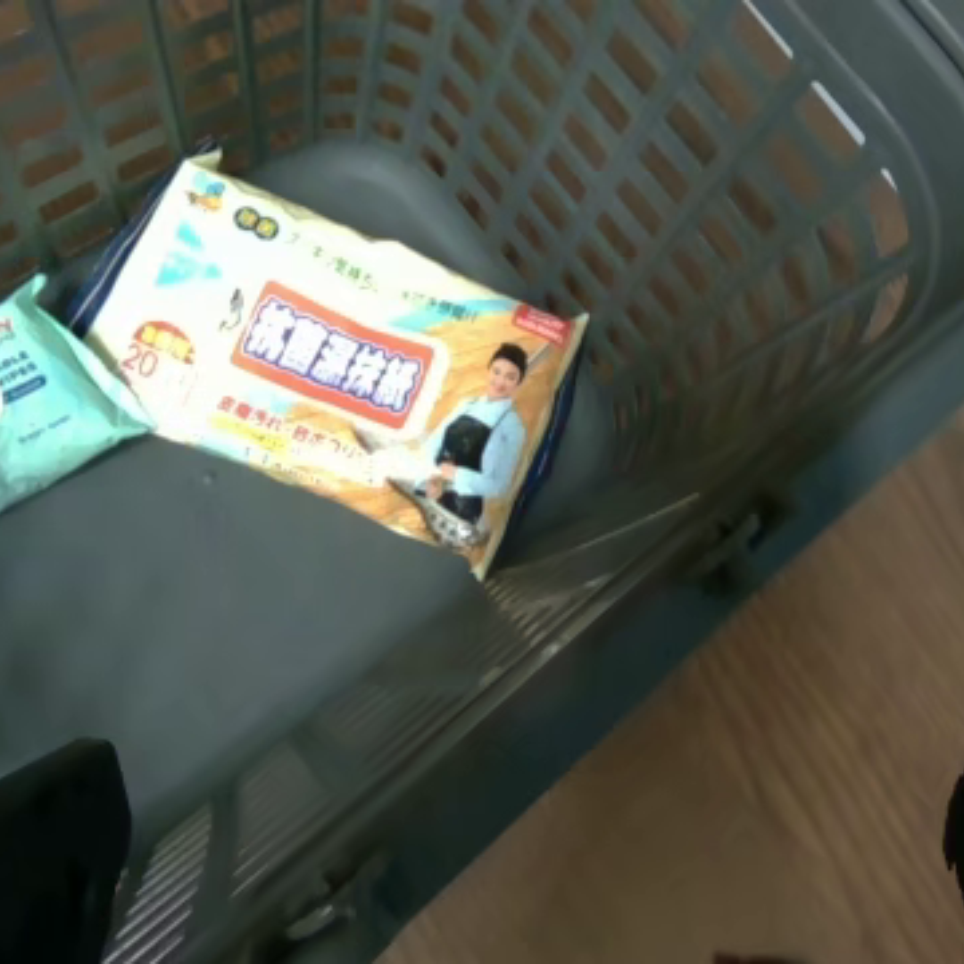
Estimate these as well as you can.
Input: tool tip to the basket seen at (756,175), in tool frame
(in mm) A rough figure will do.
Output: You'd move 78 millimeters right, 35 millimeters up and 250 millimeters forward.
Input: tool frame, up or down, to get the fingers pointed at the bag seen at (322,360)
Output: In the gripper's own frame, pointing straight at the bag seen at (322,360) requires the gripper to move down.
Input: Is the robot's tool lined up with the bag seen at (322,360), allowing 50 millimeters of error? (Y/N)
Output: N.
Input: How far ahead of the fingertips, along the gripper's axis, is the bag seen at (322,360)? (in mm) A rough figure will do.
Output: 306 millimeters ahead.
